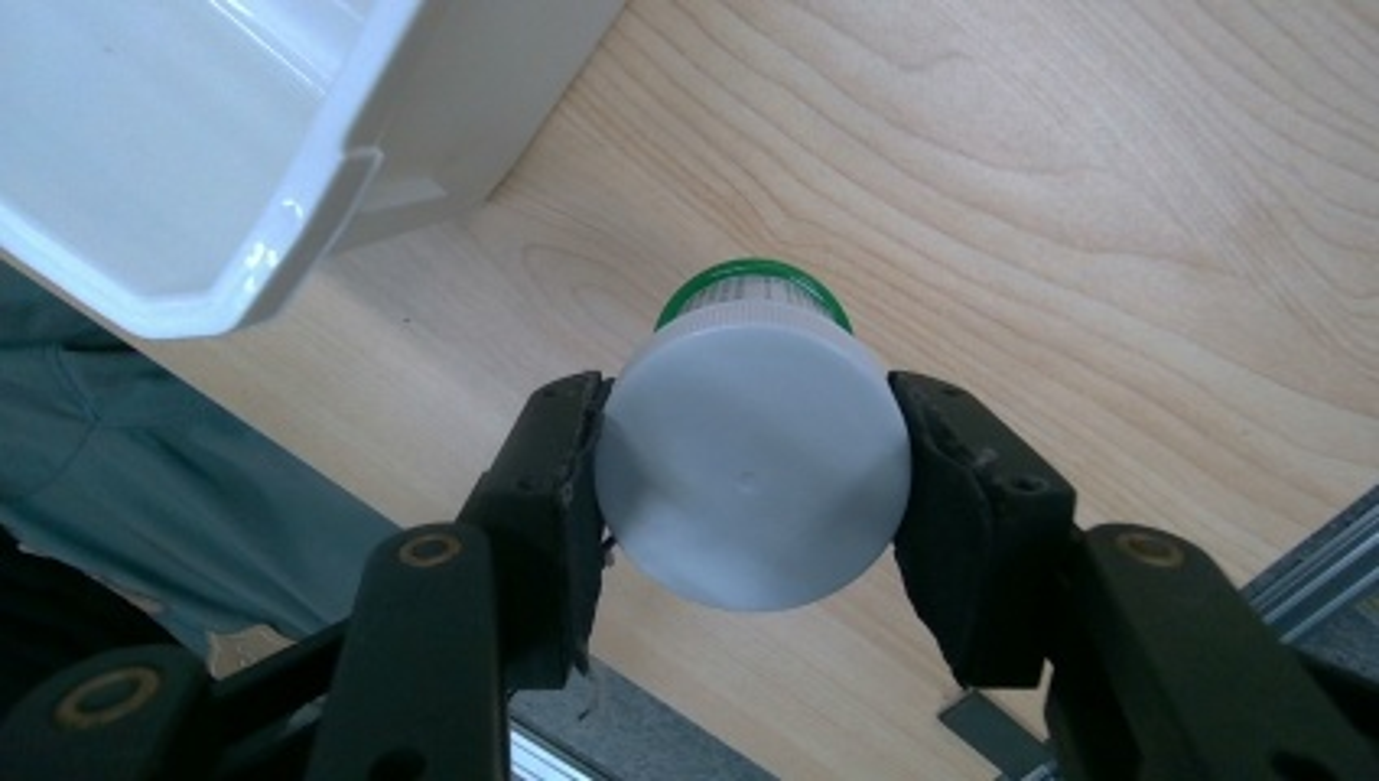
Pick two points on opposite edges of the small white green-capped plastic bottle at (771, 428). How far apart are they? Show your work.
Actual size ≈ 3.6 cm
Edge pixels: (614, 534), (877, 359)
Apparent size = sqrt((877 - 614)^2 + (534 - 359)^2) = 316 px
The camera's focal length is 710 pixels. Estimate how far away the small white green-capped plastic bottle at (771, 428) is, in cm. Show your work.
Depth = focal length * actual size / apparent size = 710 * 3.6 / 316 = 8.1 cm
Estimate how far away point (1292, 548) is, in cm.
24.2
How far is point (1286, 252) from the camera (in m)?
0.212
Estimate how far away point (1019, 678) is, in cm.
7.4
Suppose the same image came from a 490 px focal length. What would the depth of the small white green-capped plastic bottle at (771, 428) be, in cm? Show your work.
Depth = focal length * actual size / apparent size = 490 * 3.6 / 316 = 5.6 cm
